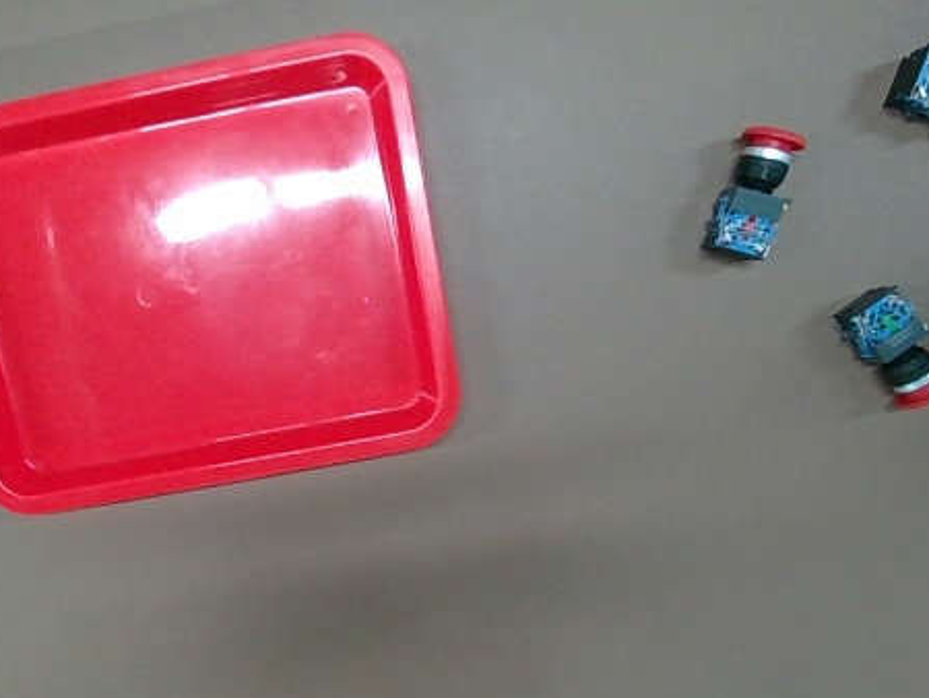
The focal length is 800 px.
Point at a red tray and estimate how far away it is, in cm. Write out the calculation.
Location: (180, 269)
Edge pixels: (142, 76), (223, 483)
Span in pixels = √((223 - 142)² + (483 - 76)²) = 415 px
Real span ≈ 26.5 cm
Depth = focal length × real span / span in pixels = 800 × 26.5 / 415 = 51.1 cm
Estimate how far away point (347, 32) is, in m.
0.51
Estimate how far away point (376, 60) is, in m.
0.49
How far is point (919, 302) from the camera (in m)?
0.53
